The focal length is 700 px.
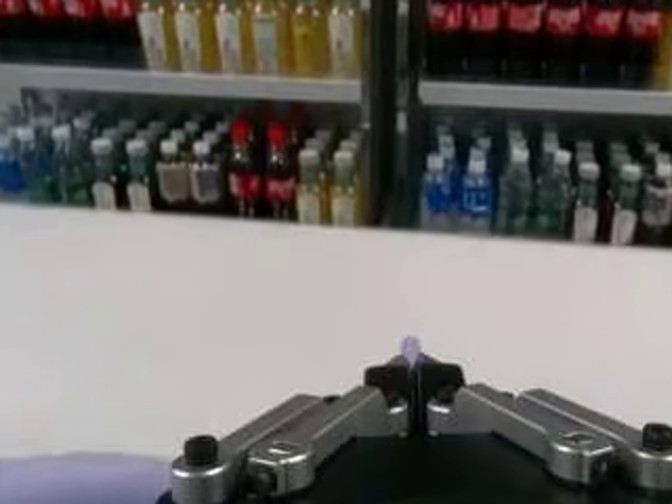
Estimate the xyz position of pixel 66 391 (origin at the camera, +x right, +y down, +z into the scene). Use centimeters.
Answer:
(-14.6, 7.7, 40.2)

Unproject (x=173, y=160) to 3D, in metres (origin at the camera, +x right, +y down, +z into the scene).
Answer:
(-0.320, -0.182, 1.458)

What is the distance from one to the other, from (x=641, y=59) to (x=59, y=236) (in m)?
1.065

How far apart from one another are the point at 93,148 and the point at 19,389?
1.168 metres

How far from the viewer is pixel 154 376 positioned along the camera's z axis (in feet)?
1.341

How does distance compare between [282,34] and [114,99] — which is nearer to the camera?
[282,34]

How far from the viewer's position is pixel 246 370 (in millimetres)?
410

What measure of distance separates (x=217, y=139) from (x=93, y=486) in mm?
1231

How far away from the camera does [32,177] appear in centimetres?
153.6

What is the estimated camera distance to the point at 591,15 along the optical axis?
119.2cm

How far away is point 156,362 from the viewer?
42.1cm

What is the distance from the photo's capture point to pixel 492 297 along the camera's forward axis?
0.467 meters

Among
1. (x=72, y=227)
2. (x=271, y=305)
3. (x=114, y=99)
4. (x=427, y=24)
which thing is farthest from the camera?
(x=114, y=99)

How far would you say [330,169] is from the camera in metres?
1.426

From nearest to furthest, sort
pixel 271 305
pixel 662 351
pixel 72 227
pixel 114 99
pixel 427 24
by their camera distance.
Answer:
1. pixel 662 351
2. pixel 271 305
3. pixel 72 227
4. pixel 427 24
5. pixel 114 99

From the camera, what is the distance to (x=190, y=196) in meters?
1.482

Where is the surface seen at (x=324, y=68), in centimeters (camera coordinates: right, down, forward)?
(-1.8, -34.6, 133.9)

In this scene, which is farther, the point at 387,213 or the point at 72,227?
the point at 387,213

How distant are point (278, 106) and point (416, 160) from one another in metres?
0.386

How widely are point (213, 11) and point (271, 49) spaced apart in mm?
139

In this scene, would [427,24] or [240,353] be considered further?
[427,24]

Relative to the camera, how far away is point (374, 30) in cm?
118.5

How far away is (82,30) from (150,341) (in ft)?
3.736
